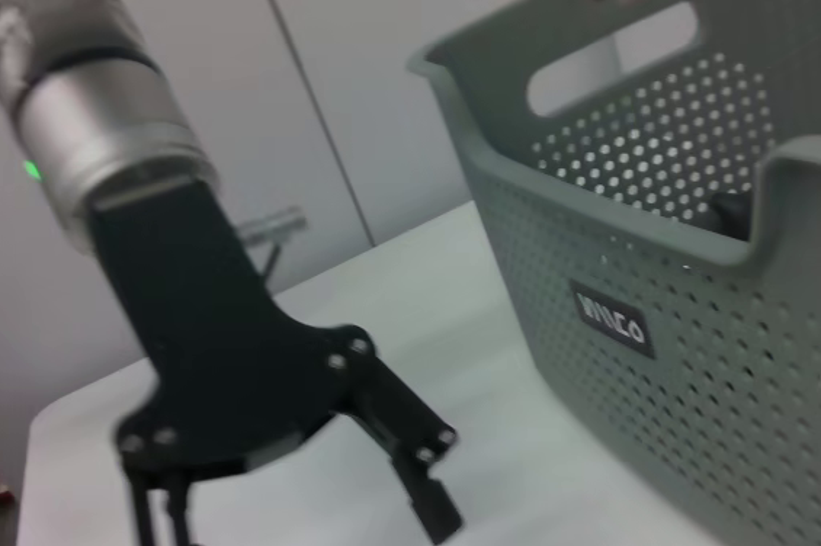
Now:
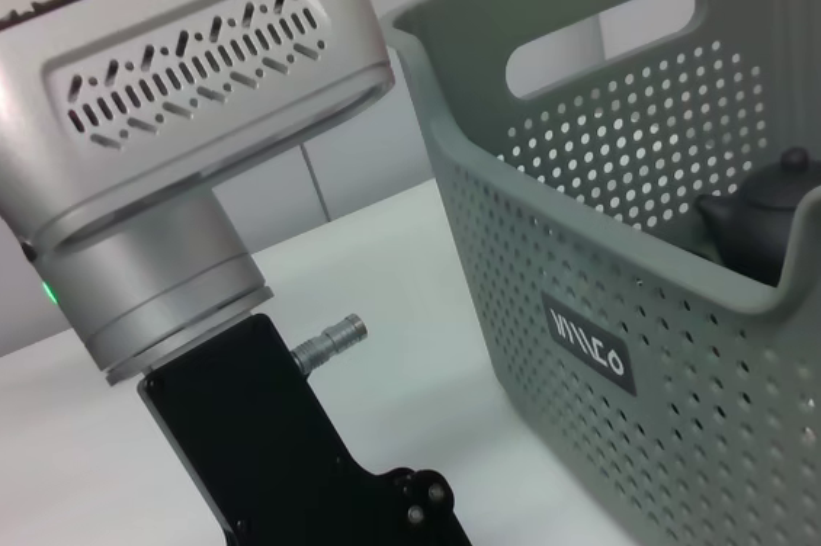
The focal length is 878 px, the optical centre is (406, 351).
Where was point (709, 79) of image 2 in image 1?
[716, 87]
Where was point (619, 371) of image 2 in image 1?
[640, 338]
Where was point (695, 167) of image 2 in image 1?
[709, 169]
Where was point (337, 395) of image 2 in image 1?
hidden
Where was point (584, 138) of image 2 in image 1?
[604, 149]
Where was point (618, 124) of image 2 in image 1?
[634, 134]
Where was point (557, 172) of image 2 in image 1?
[581, 180]
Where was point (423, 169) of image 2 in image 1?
[461, 191]
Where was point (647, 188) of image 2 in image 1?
[666, 191]
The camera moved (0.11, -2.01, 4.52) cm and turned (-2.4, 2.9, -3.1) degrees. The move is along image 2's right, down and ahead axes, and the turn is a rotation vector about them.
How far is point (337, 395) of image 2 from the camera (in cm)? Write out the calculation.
Match in image 1: hidden, so can't triangulate
Depth by eye ≈ 50.5 cm
